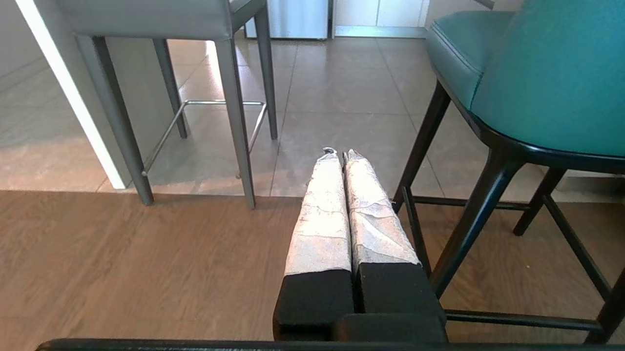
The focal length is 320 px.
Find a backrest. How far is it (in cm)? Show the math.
Position in the image: (135, 18)
Opposite edges: (65, 19), (230, 19)
Size in pixels = 230 - 65 = 165 px
Physical size ≈ 37.0 cm
Distance = focal length × physical size / size in pixels = 320 × 37.0 / 165 = 71.8 cm
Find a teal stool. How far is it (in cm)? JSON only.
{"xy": [528, 65], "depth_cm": 32.3}
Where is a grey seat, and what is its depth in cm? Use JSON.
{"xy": [159, 20], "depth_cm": 68.6}
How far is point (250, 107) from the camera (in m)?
1.577
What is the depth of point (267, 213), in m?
1.028
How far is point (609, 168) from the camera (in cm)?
36.5
